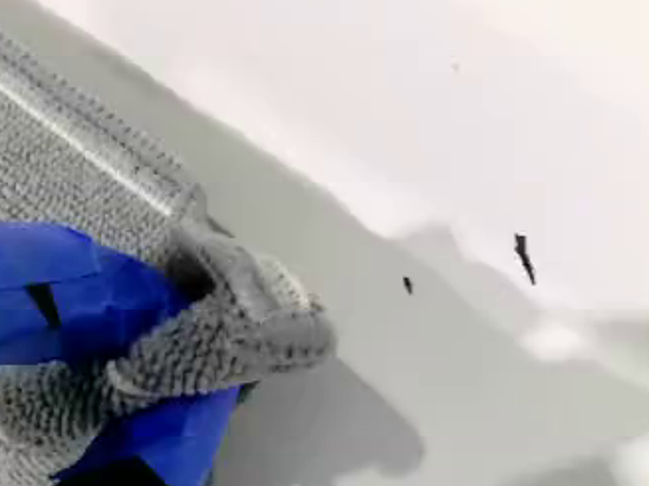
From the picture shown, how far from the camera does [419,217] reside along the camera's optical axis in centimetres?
16.4

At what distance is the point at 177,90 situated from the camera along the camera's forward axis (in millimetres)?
171

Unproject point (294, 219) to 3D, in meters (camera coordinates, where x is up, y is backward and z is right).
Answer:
(0.005, -0.173, -0.006)

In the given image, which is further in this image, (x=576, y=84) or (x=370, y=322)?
(x=370, y=322)

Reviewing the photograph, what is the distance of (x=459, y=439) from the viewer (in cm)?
17.9

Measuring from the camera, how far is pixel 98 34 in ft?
0.57

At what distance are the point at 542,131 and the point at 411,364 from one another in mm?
54

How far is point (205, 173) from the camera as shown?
0.18 m

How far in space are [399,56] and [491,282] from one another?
1.73 inches

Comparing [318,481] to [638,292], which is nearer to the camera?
[638,292]

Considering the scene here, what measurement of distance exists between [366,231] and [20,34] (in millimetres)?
80

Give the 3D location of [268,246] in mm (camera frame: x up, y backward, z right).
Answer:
(-1, -177, -11)

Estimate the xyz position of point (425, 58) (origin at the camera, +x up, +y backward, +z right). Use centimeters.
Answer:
(3.1, -15.1, 1.7)

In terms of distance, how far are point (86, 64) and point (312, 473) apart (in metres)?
0.10

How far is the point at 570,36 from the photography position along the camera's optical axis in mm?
141

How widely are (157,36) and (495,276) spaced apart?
77mm

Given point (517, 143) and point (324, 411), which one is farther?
point (324, 411)

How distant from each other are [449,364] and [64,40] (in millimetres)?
98

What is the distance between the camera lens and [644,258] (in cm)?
15.2

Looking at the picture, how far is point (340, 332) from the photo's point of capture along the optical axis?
17.9 cm

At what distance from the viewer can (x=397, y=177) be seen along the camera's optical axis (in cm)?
16.2
